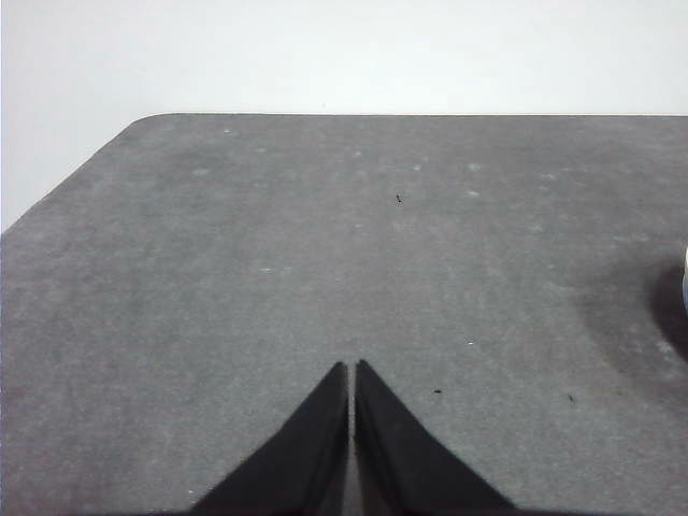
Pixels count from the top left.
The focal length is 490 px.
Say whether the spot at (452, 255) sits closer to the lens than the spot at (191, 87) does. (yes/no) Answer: Yes
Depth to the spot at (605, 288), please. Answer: Around 35.7 cm
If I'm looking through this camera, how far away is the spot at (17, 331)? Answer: Around 30.9 cm
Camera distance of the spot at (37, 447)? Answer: Around 23.9 cm
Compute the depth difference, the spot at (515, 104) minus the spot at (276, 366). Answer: Around 41.1 cm
